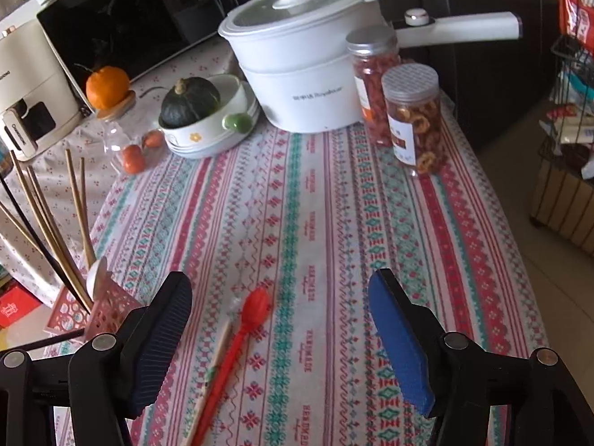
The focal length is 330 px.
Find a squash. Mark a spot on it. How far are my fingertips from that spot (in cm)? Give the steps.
Where the fingertips would meet: at (283, 275), depth ≈ 12.9 cm
Squash: at (199, 112), depth ≈ 49.6 cm
Ahead = object depth - fingertip depth = 49.6 - 12.9 = 36.7 cm
Right of the fingertips ≈ -12.8 cm
Down from the fingertips ≈ -14.8 cm
Total distance = √(ahead² + right² + down²) = √(36.7² + (-12.8)² + (-14.8)²) = 41.6 cm
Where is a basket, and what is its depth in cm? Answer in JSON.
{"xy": [101, 314], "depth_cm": 25.5}
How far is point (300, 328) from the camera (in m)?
0.289
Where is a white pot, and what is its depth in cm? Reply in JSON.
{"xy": [307, 58], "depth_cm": 38.2}
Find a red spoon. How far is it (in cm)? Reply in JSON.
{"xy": [231, 354], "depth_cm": 28.3}
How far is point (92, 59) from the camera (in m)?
0.557
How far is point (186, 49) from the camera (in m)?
0.650
